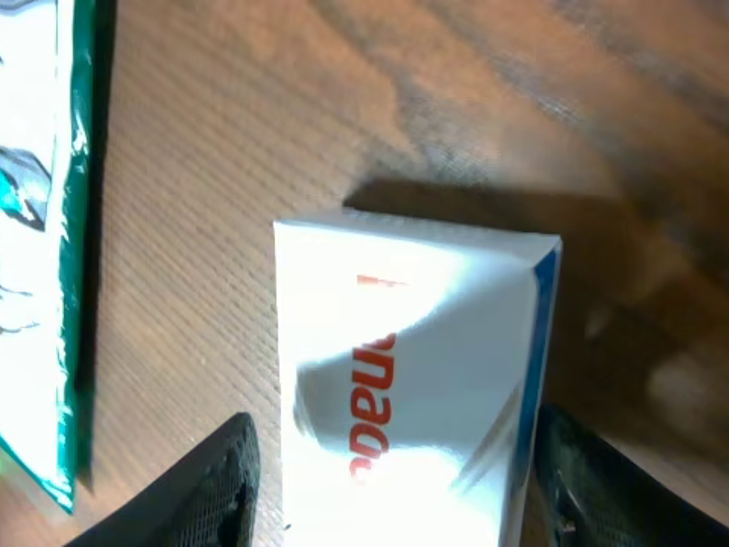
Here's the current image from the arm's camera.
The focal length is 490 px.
Q: What move, in cm along the camera axes (x right, y down, z forward), would bring the gripper's fingertips exactly to the packet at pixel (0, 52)?
A: (-10.9, -9.7, 4.3)
